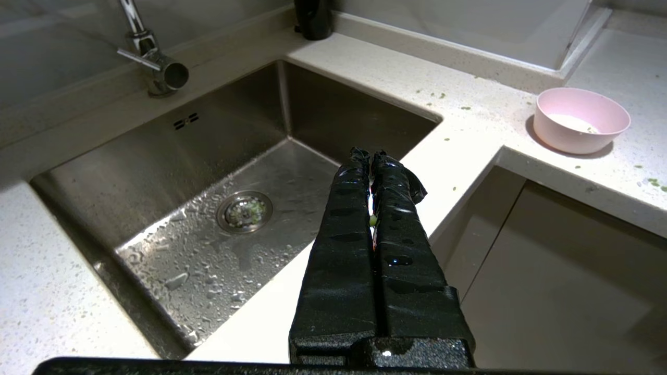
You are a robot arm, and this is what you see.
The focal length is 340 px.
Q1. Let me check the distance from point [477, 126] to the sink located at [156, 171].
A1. 0.574 m

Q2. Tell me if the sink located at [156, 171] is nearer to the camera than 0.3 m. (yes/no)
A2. no

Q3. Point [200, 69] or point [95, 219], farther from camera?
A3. point [200, 69]

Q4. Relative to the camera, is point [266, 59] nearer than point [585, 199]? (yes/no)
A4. no

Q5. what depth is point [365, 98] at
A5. 0.653 m

